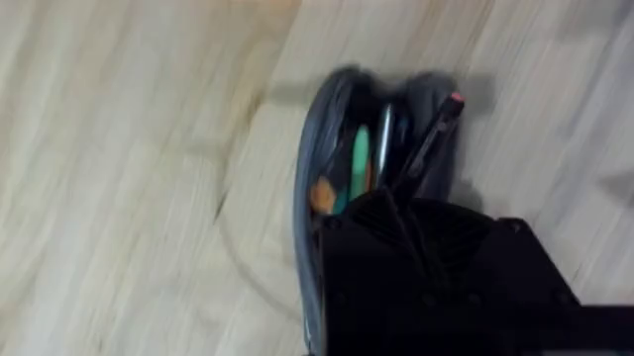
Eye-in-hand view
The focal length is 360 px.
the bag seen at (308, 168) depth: 23.4cm
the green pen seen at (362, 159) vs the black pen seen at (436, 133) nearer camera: the black pen
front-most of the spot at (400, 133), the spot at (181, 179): the spot at (400, 133)
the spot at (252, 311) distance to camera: 30.4cm
